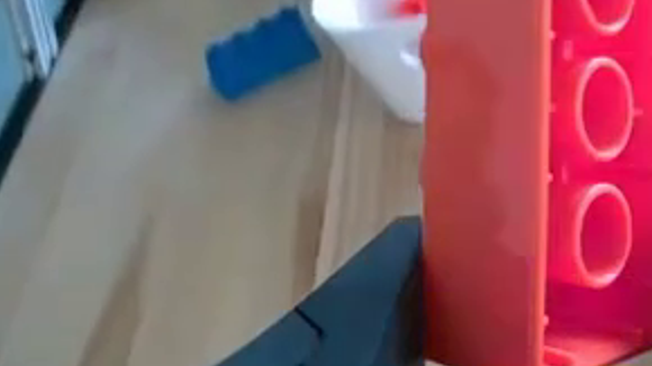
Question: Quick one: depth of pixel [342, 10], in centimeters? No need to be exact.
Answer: 35 centimeters

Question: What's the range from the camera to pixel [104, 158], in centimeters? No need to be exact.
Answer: 48 centimeters

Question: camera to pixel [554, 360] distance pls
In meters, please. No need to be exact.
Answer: 0.09 meters

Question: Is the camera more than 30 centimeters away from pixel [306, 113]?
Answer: Yes

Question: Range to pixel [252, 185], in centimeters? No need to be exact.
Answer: 42 centimeters

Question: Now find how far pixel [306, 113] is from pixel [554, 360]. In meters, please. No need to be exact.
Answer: 0.35 meters

